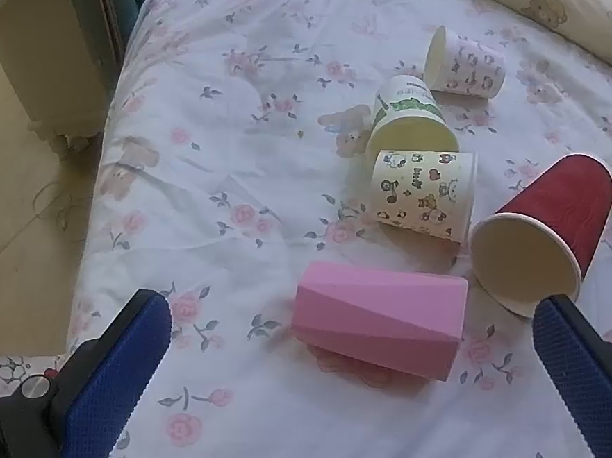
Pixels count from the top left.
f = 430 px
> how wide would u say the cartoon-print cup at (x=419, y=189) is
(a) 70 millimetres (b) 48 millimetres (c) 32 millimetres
(a)
